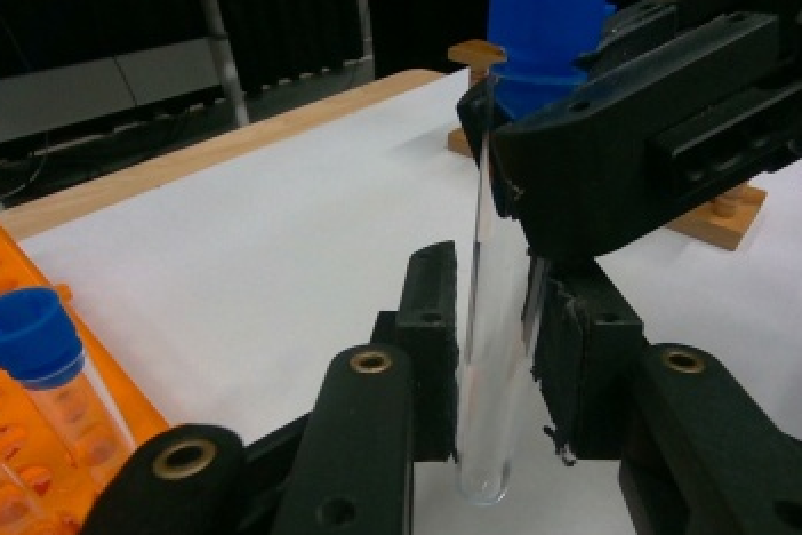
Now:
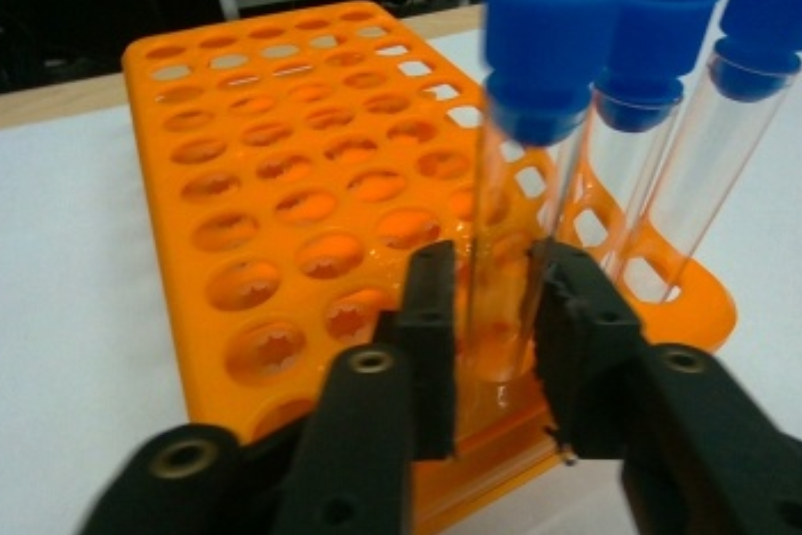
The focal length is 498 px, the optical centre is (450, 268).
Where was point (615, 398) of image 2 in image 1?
on the gripper
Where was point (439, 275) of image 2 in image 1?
on the gripper
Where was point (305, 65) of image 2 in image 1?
out of view
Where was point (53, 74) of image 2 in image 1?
out of view
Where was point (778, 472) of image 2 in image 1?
on the gripper
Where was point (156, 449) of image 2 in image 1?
on the gripper
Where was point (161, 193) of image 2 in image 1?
out of view
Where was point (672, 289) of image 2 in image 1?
hidden
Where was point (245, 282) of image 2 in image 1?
out of view
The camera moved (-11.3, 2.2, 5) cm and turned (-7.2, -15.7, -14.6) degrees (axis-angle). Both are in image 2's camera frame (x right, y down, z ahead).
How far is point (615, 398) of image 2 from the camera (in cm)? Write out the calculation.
In image 1: it moves with the camera, so can't triangulate
Depth ~ 7.4 cm
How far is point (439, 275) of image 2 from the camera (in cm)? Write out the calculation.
In image 1: it moves with the camera, so can't triangulate
Depth ~ 8.8 cm
